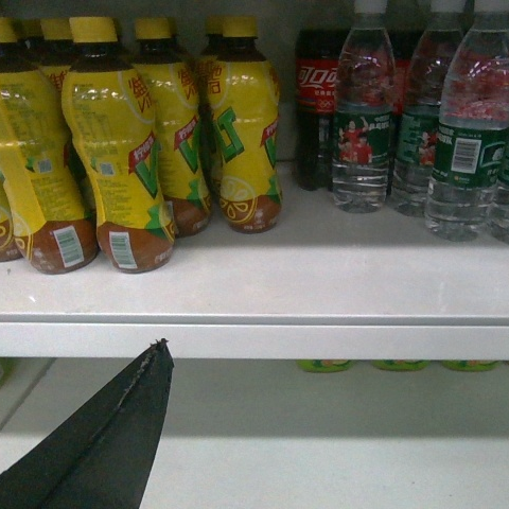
Need the left-right offset of the bottle at (108,106) wrt the fingertips. Use centimeters.
14.8 to the left
How far should the end effector advance along its axis to be level with the bottle at (108,106) (centimeters)? Leave out the unit.
24.9
in gripper frame, up/down to the bottle at (108,106) (centimeters)?
1.2 up
